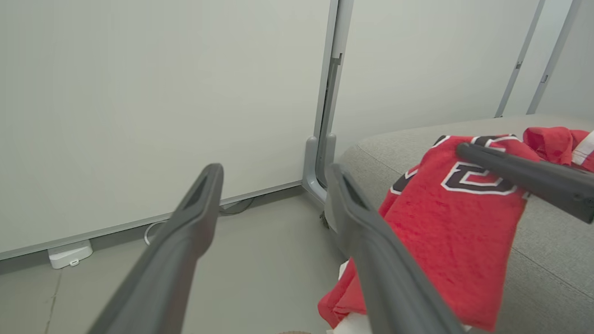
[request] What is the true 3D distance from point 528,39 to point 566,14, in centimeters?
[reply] Looks like 16.0 centimeters.
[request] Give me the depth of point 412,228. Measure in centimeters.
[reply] 18.6 centimeters.
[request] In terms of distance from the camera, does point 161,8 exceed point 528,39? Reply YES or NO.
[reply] NO.
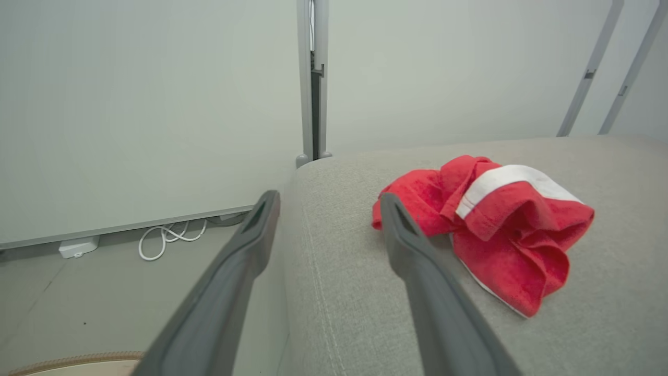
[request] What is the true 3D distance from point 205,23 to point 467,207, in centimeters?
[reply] Looks like 66.2 centimeters.
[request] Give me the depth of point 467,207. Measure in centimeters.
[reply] 23.3 centimeters.
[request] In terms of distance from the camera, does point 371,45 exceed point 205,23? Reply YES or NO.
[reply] YES.
